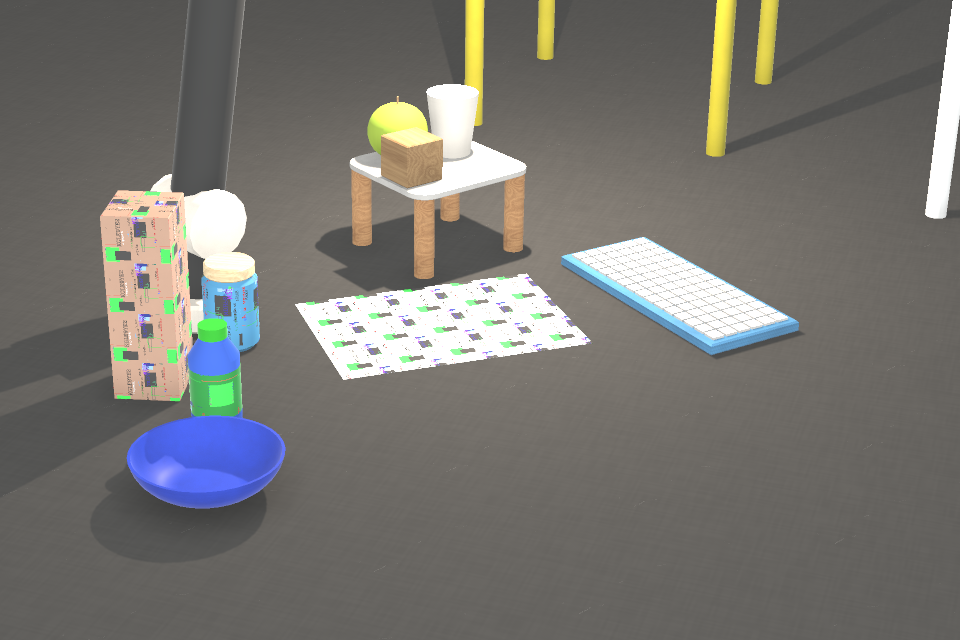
* **the spot at (457,554) depth (from camera):** 1.63 metres
* **nearest pick (the box @ (147,294), the keyboard @ (680,295)):** The box
* **less depth (the jar @ (232,296) vs the spot at (716,59)):** The jar @ (232,296)
* **larger camera distance the spot at (220,71) or the spot at (373,159):** The spot at (373,159)
* **the spot at (365,138) depth estimate:** 2.67 metres
